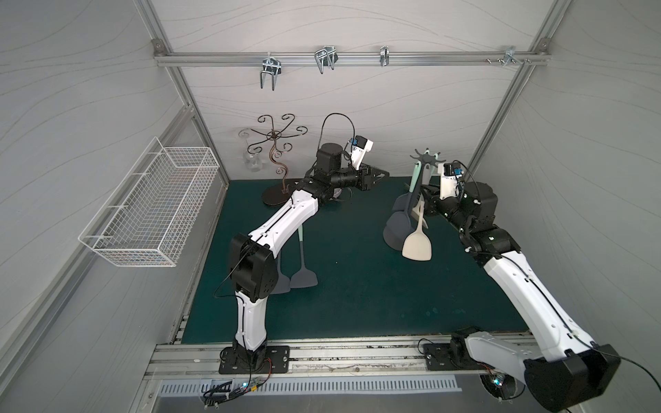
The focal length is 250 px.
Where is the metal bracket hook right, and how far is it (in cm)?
(510, 52), 77.9 cm
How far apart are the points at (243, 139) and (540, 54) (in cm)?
102.7
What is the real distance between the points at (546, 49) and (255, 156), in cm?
105.6
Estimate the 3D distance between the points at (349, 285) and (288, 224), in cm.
45.4
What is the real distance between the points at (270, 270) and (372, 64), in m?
0.70
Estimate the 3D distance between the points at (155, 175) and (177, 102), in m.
0.31
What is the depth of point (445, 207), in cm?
62.9
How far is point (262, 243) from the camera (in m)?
0.51
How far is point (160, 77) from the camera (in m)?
0.81
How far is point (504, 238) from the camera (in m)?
0.52
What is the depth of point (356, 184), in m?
0.73
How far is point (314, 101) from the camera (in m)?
0.96
